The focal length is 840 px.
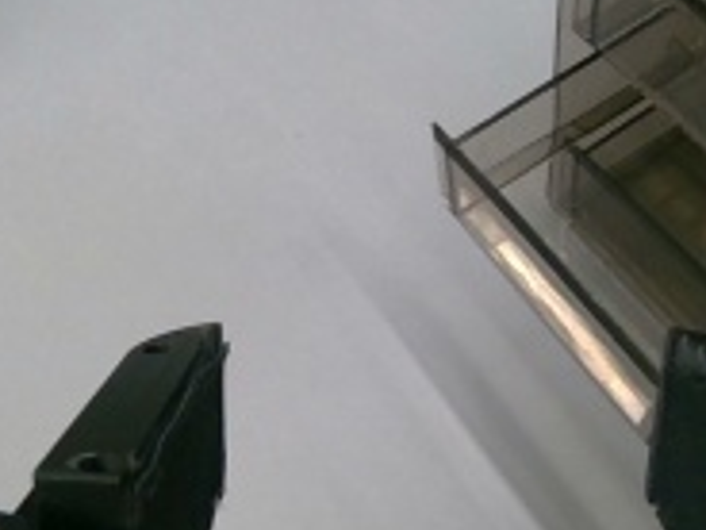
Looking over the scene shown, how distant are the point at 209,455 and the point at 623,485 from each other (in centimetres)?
14.9

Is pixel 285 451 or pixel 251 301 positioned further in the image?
pixel 251 301

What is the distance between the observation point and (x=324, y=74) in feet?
0.96

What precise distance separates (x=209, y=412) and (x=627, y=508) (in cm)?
14.8

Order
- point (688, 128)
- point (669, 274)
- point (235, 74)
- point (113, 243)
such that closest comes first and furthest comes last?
point (688, 128) < point (669, 274) < point (113, 243) < point (235, 74)

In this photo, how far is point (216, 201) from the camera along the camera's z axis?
27.5 centimetres

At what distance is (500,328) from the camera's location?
23.4 cm

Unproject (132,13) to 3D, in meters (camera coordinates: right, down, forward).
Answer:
(-0.084, -0.095, 0.326)

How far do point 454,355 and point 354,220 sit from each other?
55 millimetres

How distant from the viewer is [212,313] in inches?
10.03

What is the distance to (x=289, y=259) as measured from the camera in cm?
25.8

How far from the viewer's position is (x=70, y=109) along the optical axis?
1.009ft

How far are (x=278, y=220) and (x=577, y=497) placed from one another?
0.404 ft

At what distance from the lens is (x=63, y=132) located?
0.30m

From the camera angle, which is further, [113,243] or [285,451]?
[113,243]

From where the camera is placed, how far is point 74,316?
0.26 metres

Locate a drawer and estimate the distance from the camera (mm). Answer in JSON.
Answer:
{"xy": [696, 247], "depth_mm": 195}

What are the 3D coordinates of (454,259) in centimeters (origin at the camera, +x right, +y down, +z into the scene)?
(3.0, -0.1, 24.7)
